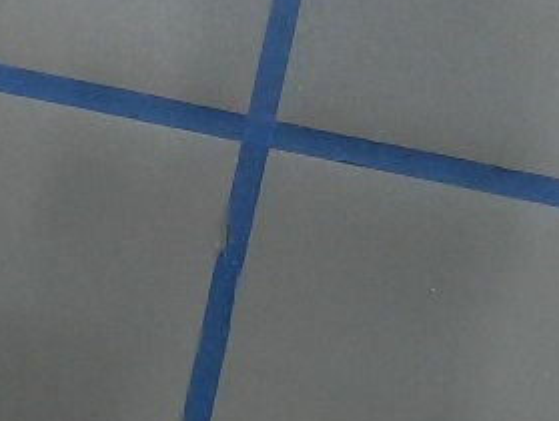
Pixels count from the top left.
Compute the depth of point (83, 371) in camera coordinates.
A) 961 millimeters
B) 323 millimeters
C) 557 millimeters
B)
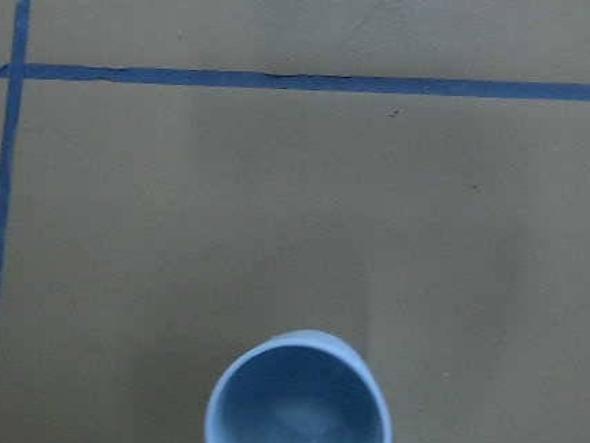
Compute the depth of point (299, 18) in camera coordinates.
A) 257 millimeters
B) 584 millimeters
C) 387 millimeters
C)
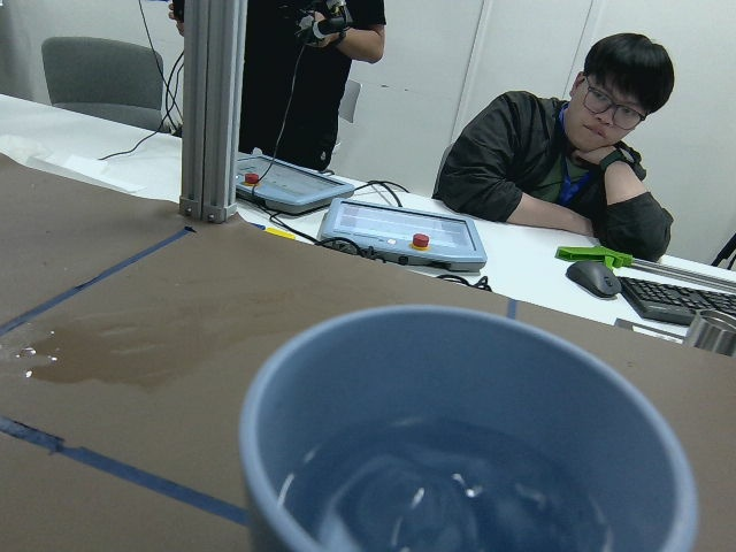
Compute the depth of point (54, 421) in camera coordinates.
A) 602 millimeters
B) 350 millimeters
B)
